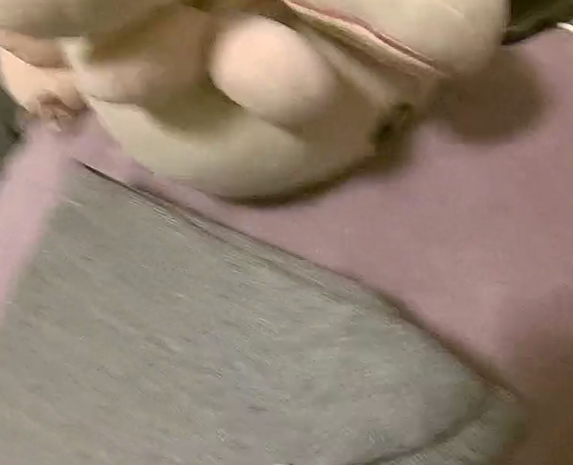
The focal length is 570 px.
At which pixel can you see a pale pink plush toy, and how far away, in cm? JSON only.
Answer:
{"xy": [226, 16], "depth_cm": 19.3}

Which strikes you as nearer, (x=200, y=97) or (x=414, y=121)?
(x=200, y=97)

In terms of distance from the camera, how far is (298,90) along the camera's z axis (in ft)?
0.628

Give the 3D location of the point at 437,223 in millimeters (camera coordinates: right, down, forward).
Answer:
(63, -5, 242)

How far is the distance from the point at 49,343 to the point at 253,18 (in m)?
0.186

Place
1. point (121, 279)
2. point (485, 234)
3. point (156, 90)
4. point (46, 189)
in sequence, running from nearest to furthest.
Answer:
point (156, 90)
point (485, 234)
point (121, 279)
point (46, 189)

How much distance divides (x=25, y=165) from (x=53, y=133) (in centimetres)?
3.4

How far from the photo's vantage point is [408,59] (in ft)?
0.616

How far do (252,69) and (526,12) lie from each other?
18.8 centimetres

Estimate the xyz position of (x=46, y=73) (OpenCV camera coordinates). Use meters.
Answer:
(-0.180, -0.127, 0.409)

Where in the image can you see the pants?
(164, 364)

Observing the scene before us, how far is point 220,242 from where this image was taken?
0.804ft

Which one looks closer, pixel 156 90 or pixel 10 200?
pixel 156 90

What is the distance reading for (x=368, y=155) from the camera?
0.277 metres

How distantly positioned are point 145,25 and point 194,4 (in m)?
0.023

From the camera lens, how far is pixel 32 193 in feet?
1.286

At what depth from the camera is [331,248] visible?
260 mm

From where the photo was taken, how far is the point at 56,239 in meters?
0.315

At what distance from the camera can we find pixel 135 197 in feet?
0.952
